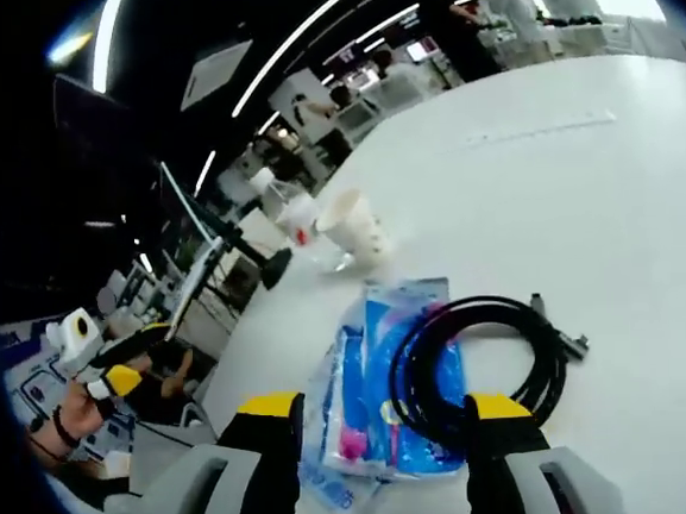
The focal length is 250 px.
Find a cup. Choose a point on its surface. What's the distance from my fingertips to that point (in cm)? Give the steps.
Where the fingertips would meet: at (397, 379), depth ≈ 12.8 cm
Cup: at (348, 224), depth ≈ 26.1 cm
Ahead = object depth - fingertip depth = 26.1 - 12.8 = 13.3 cm
Right of the fingertips ≈ -4.0 cm
Down from the fingertips ≈ -11.0 cm
Distance = √(ahead² + right² + down²) = √(13.3² + (-4.0)² + (-11.0)²) = 17.7 cm
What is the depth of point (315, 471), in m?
0.159
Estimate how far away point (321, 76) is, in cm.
374.1
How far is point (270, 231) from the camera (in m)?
1.823
